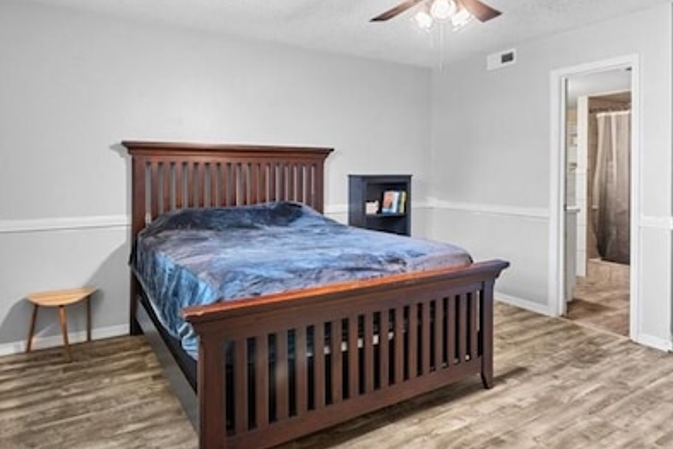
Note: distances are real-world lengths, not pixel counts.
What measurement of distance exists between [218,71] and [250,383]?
9.34 ft

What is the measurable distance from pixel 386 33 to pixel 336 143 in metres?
1.19

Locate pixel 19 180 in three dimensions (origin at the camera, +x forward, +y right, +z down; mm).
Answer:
(3540, -2192, -321)

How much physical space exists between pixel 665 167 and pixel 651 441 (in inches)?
74.5

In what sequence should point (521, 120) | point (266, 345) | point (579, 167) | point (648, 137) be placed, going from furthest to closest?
point (579, 167)
point (521, 120)
point (648, 137)
point (266, 345)

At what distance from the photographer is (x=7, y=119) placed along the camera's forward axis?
11.3ft

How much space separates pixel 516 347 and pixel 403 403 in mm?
1229

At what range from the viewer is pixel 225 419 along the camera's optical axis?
80.5 inches

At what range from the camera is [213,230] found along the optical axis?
3616 mm

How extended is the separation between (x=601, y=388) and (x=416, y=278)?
135cm

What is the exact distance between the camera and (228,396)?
2141mm

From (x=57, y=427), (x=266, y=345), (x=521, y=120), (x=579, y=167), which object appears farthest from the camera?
(x=579, y=167)

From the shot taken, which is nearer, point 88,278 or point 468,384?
point 468,384

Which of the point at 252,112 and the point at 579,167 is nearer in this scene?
the point at 252,112

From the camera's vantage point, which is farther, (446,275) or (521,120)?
(521,120)

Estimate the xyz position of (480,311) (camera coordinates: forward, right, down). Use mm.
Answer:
(2750, 821, 481)

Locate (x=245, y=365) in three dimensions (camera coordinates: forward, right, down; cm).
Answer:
(206, -36, 56)

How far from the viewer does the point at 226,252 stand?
2756 millimetres

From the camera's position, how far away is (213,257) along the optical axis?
8.55ft

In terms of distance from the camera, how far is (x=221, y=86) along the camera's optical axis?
13.6 feet

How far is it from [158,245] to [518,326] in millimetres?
2779

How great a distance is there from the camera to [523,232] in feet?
14.4

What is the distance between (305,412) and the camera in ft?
7.33
